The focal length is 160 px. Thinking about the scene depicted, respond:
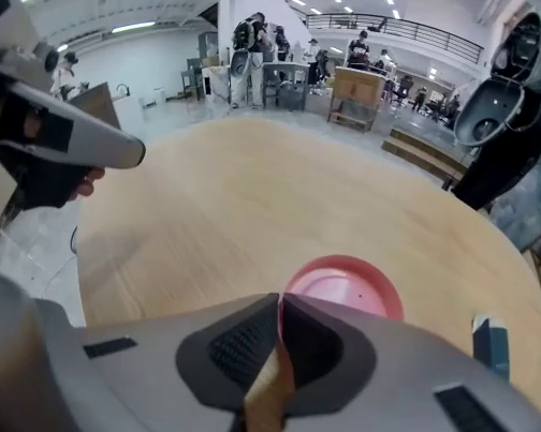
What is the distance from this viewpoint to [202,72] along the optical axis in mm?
2924

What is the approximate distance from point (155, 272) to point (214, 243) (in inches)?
2.52

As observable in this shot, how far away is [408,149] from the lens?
1.351 metres

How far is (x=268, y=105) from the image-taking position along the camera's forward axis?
2747 mm

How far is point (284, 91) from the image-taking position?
8.370 ft

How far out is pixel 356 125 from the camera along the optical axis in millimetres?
1951

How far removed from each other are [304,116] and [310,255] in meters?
2.656

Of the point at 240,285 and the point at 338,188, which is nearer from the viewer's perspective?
the point at 240,285

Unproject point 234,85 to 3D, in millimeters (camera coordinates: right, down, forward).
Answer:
(-834, -2895, 3012)

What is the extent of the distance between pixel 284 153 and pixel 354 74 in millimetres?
2196

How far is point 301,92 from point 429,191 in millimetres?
2979

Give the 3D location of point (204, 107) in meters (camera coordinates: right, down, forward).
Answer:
(-1.330, -2.136, 2.776)

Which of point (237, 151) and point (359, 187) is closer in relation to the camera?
point (359, 187)

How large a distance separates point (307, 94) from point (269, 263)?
311.9 centimetres

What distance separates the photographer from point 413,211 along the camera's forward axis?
0.599 ft

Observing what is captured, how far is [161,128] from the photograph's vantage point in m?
1.970

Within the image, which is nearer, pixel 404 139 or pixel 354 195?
pixel 354 195

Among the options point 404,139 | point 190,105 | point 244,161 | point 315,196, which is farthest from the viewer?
point 190,105

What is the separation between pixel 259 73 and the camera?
7.454 ft

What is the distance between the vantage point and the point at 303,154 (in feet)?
0.917

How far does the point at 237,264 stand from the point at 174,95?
7.173 m

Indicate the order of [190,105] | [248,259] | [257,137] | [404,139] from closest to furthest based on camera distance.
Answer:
[248,259] → [257,137] → [404,139] → [190,105]

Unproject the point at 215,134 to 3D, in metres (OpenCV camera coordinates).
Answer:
(-0.135, -0.196, 0.360)
